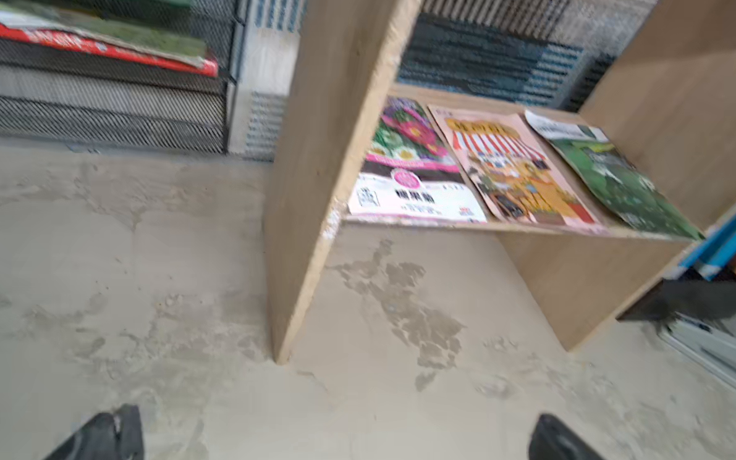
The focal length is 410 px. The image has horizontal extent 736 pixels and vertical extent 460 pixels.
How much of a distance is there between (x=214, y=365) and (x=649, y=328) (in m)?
0.621

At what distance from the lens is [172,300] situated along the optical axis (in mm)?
434

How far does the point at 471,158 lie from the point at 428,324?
0.734 feet

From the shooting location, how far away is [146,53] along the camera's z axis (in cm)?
36.6

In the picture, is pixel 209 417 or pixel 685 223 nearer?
pixel 209 417

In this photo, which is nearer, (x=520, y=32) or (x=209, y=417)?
(x=209, y=417)

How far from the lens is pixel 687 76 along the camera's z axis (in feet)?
1.485

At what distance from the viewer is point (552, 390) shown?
1.732 feet

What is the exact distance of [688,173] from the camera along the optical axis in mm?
452

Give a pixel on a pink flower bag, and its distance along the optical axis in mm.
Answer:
(409,166), 341 mm

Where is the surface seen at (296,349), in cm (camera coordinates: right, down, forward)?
(-7.9, 11.7, 44.6)

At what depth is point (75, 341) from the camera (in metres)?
0.373

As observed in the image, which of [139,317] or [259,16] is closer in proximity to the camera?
[139,317]

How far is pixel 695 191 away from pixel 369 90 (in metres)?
0.391

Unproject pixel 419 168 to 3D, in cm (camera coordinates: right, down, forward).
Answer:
(4.0, -4.9, 34.4)

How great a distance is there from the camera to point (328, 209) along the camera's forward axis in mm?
287

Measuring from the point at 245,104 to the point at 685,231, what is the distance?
1.739 feet

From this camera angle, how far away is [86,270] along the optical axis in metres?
0.422
